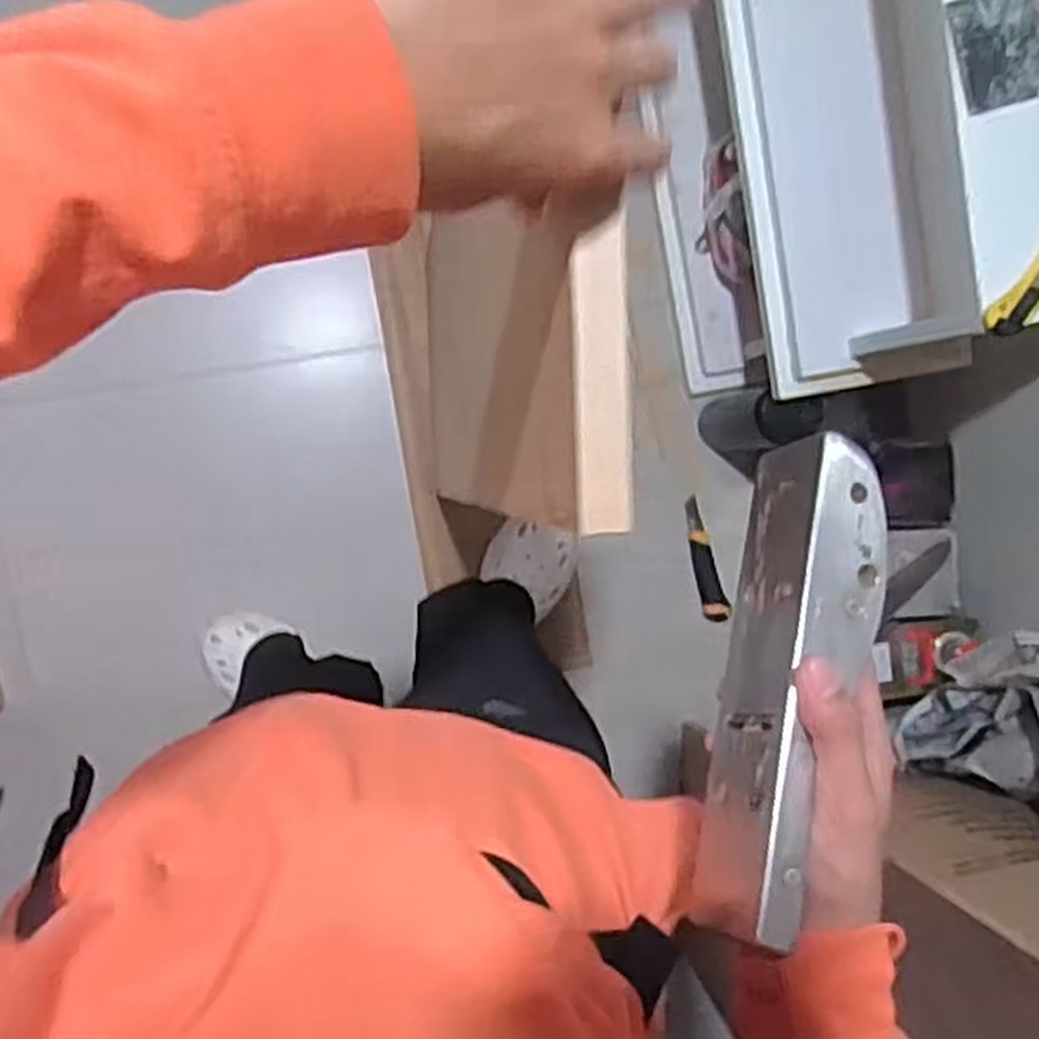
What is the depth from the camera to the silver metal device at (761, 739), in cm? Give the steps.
Edge pixels: (837, 432), (751, 944)
Actual span across the line of sight ~ 21.4 cm
Span in pixels = sqrt((837 - 751)**2 + (944 - 432)**2) = 519 px
Focal length ~ 980 px
Depth = focal length * actual span / span in pixels = 980 * 21.4 / 519 = 40.4 cm
